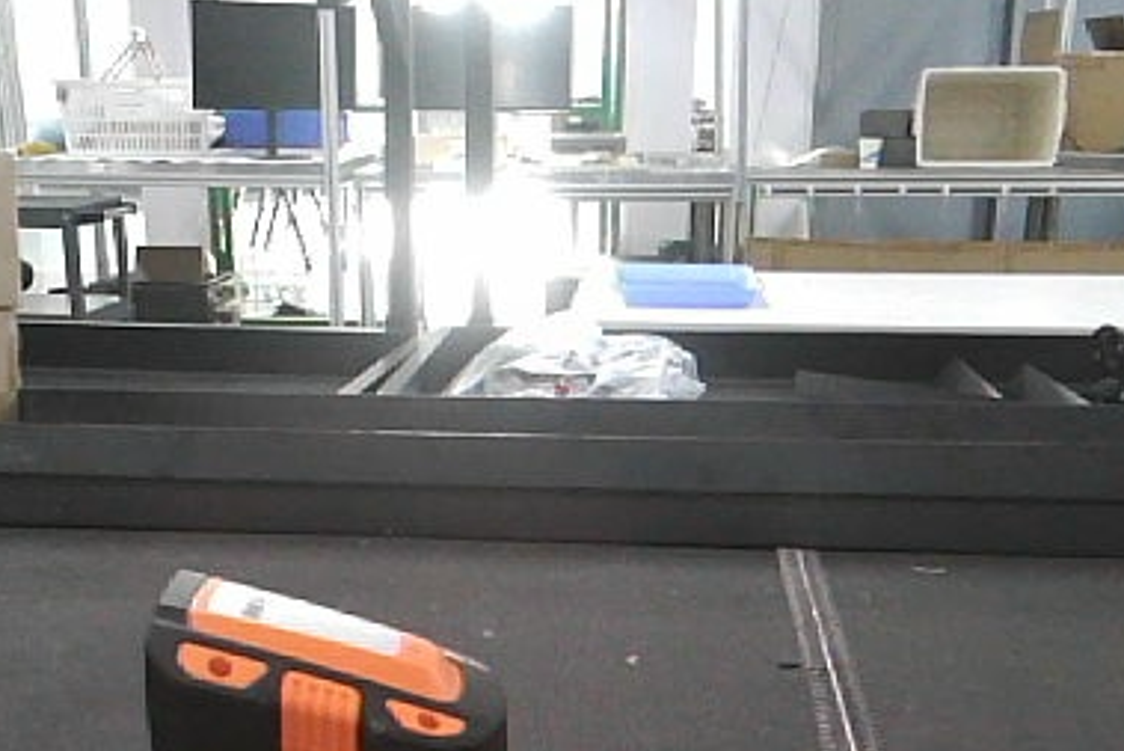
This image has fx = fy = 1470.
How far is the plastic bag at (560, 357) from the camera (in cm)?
184.4
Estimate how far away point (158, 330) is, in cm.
208.0
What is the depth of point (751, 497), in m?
1.02
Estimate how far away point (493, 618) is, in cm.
90.6
